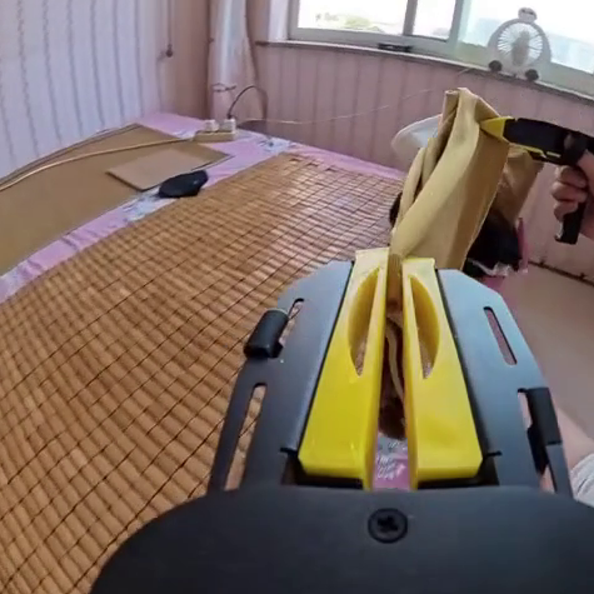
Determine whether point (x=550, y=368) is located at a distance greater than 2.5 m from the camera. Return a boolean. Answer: false
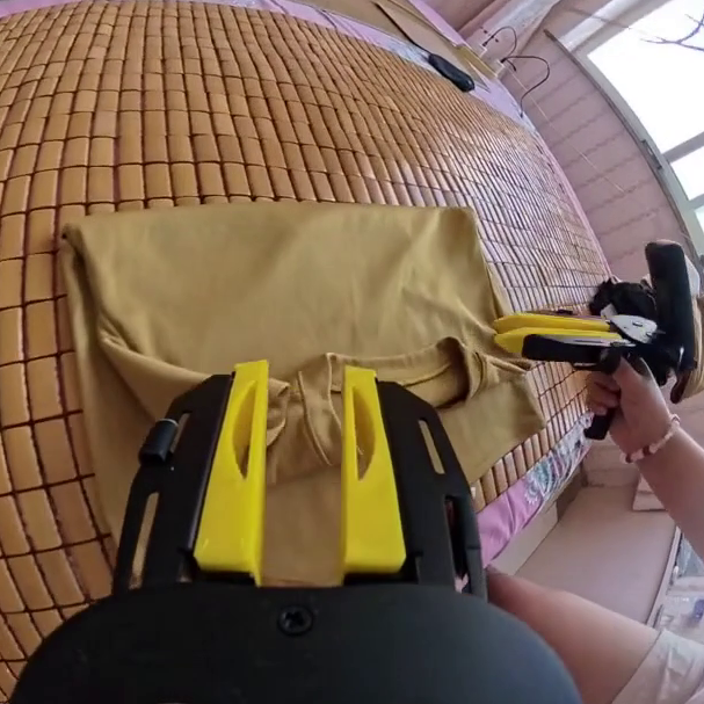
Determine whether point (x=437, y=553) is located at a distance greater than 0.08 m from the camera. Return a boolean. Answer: false
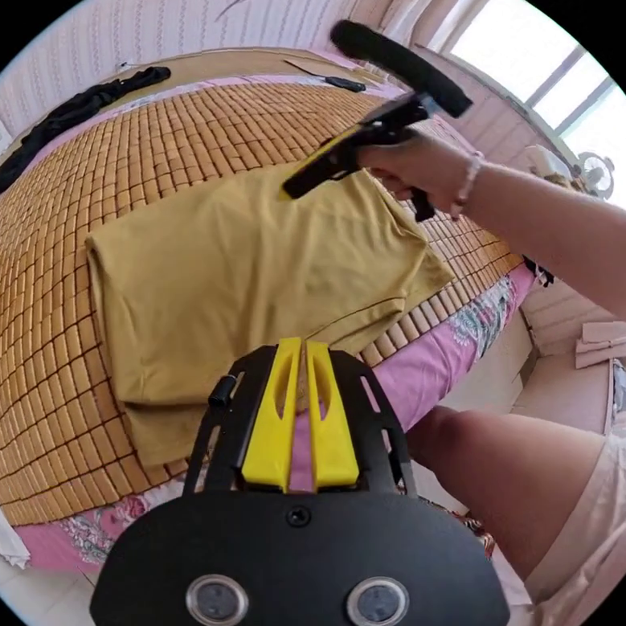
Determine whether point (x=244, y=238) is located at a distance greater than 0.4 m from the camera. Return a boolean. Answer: false
